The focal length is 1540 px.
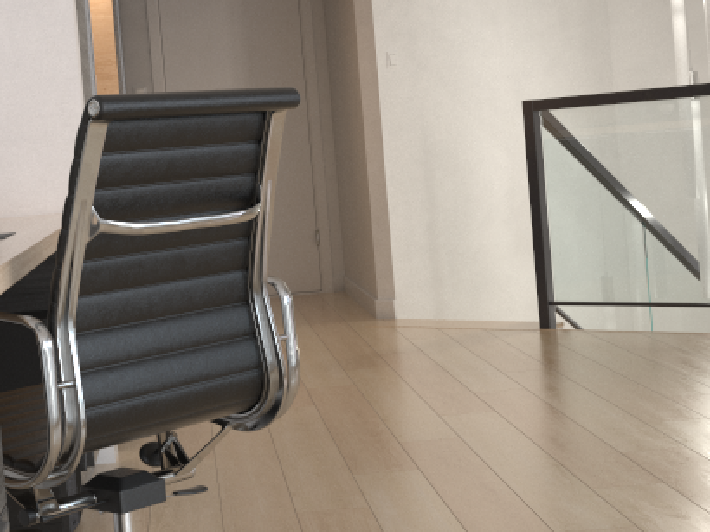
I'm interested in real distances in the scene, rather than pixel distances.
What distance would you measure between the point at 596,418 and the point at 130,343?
100 inches

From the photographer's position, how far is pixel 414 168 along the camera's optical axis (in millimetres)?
7756

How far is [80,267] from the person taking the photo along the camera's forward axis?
2.35 metres

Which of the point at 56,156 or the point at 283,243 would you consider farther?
the point at 283,243

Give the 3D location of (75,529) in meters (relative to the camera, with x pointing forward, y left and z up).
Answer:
(3.74, 0.68, -0.65)

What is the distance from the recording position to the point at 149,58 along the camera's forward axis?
8.97 meters

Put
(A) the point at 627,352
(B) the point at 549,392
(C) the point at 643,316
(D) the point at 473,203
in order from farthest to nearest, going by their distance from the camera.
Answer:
(D) the point at 473,203 → (C) the point at 643,316 → (A) the point at 627,352 → (B) the point at 549,392

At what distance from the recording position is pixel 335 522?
3670mm

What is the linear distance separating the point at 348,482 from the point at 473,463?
364 millimetres

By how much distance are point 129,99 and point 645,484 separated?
6.73 feet

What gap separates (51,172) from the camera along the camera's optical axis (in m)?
4.45

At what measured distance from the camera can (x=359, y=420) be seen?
4.97 metres

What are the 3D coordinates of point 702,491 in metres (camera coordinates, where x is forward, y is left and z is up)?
(3.77, -0.81, -0.53)

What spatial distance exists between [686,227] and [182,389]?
4228mm

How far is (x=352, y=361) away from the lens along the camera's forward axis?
6.29 metres

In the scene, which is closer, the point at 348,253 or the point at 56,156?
the point at 56,156

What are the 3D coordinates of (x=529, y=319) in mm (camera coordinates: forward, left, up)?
(8546, -934, -287)

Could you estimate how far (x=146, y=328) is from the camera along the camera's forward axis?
250 centimetres

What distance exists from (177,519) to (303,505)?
32 centimetres

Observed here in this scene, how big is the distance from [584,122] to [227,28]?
9.87 feet

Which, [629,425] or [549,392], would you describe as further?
[549,392]

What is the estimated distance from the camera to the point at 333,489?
401 cm

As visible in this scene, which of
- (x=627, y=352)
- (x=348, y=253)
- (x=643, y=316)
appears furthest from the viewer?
(x=348, y=253)
